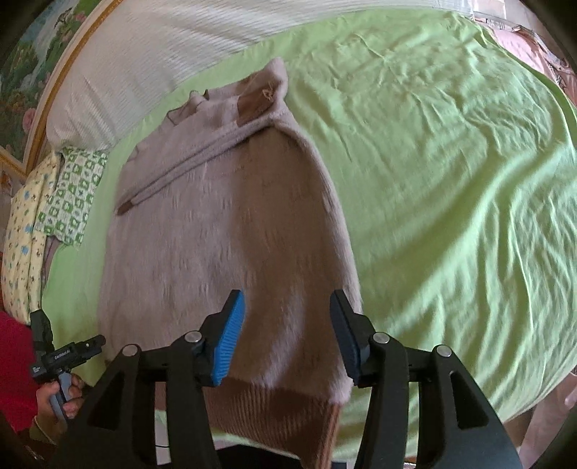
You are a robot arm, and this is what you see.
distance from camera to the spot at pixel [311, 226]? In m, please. 0.187 m
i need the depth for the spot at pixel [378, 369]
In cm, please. 6.3 cm
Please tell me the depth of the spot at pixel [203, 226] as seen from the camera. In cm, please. 26.2 cm
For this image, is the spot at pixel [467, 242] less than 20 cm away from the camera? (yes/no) Yes
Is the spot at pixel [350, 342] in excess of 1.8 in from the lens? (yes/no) Yes
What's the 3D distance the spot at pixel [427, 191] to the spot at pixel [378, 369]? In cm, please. 14.6 cm
